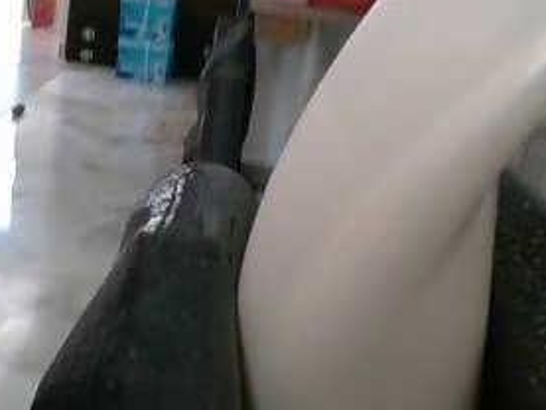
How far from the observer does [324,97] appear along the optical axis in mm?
70

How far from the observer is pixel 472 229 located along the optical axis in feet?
0.198

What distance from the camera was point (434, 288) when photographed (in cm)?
5.9

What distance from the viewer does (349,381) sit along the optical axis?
0.199ft

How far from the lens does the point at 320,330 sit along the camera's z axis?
6.0 cm

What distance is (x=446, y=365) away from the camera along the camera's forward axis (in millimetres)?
61

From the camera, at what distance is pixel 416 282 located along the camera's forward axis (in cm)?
5.9
